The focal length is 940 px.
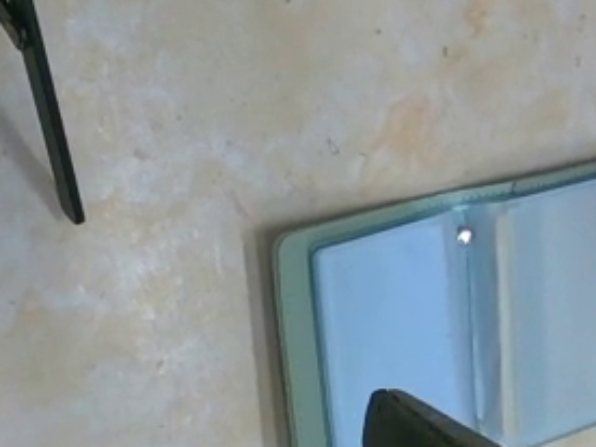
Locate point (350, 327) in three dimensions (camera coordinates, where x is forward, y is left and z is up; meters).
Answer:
(0.315, -0.016, -0.034)

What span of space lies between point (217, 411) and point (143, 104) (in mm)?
101

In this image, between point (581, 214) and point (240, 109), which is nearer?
point (240, 109)

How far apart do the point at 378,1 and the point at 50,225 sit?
0.432 feet

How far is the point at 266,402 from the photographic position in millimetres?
311

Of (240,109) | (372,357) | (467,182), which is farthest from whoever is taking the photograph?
(467,182)

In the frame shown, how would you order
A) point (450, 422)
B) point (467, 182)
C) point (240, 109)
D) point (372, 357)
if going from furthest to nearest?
point (467, 182), point (372, 357), point (240, 109), point (450, 422)

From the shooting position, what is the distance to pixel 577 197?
36.4 centimetres

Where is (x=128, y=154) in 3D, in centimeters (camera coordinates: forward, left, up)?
(27.5, 5.1, 2.1)

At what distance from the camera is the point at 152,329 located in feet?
0.935

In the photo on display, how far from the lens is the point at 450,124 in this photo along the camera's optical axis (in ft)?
1.117

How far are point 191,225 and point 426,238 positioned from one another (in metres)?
0.085

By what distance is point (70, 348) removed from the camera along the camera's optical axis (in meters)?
0.270

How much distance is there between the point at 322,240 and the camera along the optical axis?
12.15 inches

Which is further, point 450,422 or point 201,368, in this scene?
point 201,368

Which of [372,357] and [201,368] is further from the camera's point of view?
[372,357]

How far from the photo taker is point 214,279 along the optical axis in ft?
0.969

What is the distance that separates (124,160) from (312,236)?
6.8 cm

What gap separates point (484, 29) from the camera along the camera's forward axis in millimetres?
344

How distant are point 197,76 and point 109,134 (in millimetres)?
34

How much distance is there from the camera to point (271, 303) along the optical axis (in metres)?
0.308

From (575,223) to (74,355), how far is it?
19.1 centimetres

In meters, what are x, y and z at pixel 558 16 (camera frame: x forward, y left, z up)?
(0.362, -0.088, 0.072)
